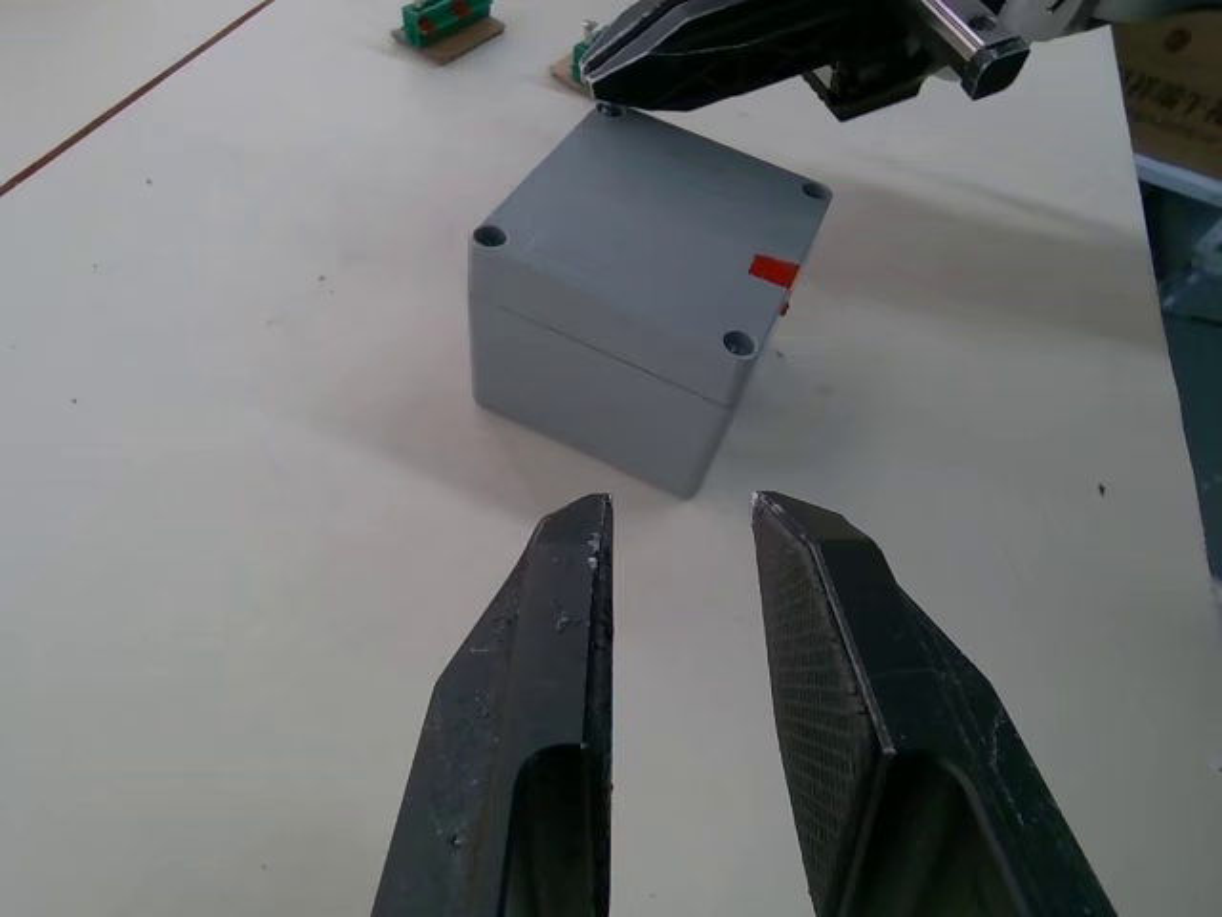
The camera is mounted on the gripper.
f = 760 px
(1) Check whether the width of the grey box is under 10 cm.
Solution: yes
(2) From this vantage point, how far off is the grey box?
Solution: 17 cm
